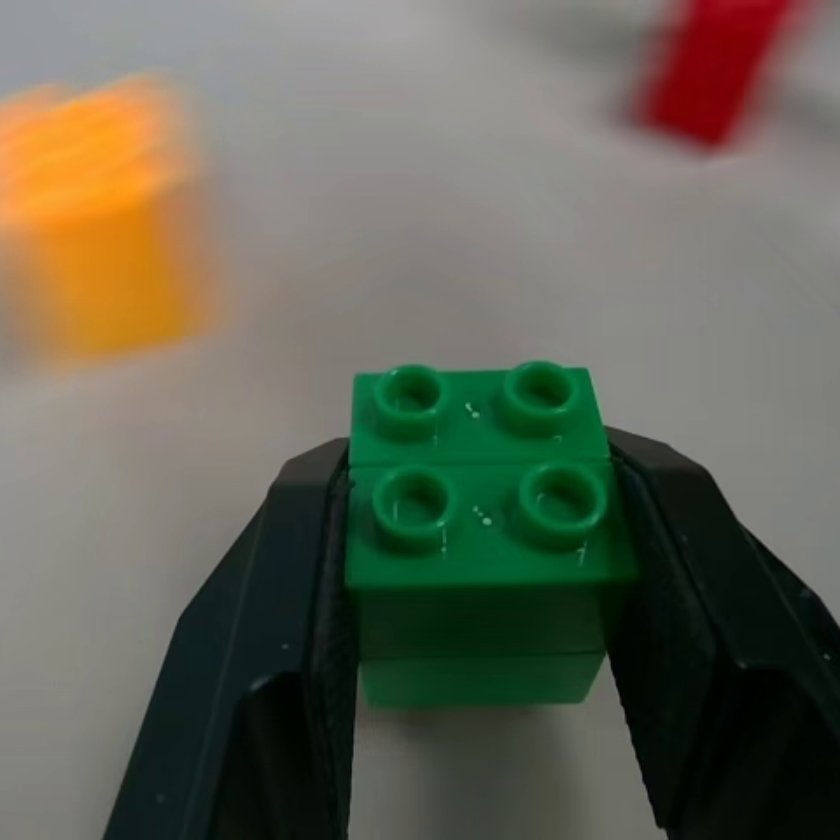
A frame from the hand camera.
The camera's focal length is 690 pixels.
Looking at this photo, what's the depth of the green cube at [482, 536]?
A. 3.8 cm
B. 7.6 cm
B
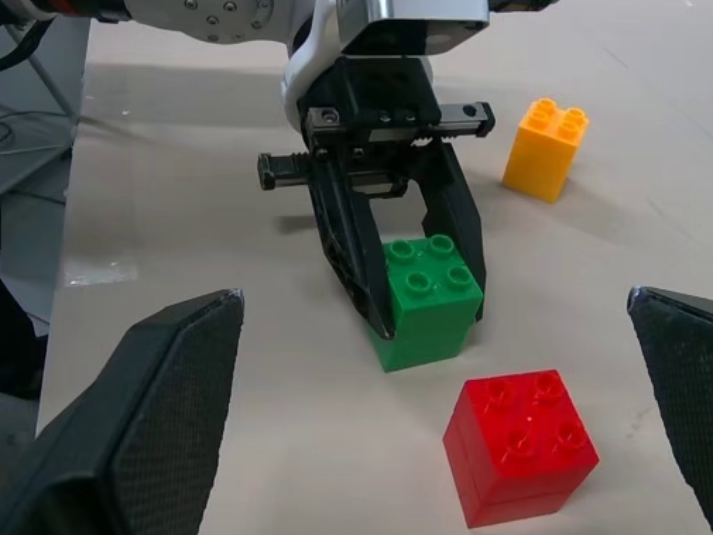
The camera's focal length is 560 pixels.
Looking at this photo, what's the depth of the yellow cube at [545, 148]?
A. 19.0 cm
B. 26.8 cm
B
